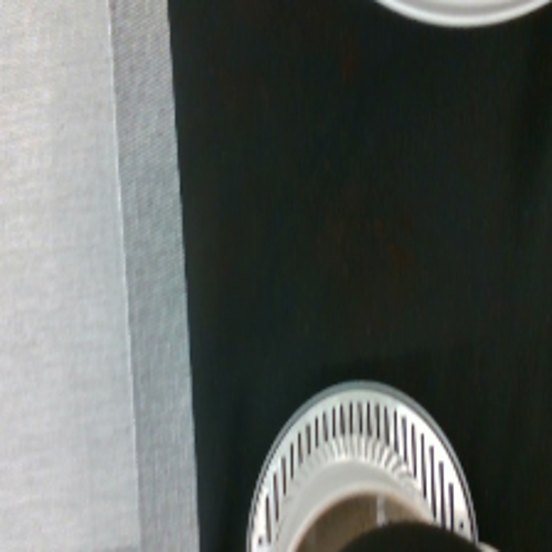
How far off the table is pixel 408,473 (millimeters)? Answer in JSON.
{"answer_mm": 32}
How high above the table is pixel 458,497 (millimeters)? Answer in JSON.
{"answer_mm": 23}
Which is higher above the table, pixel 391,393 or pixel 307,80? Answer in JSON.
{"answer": "pixel 391,393"}
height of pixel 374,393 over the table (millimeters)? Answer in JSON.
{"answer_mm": 22}
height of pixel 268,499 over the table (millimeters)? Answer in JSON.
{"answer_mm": 24}
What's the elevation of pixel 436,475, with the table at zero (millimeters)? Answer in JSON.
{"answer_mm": 23}
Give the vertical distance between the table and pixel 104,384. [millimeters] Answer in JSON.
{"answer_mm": 0}
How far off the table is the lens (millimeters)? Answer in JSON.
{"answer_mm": 423}
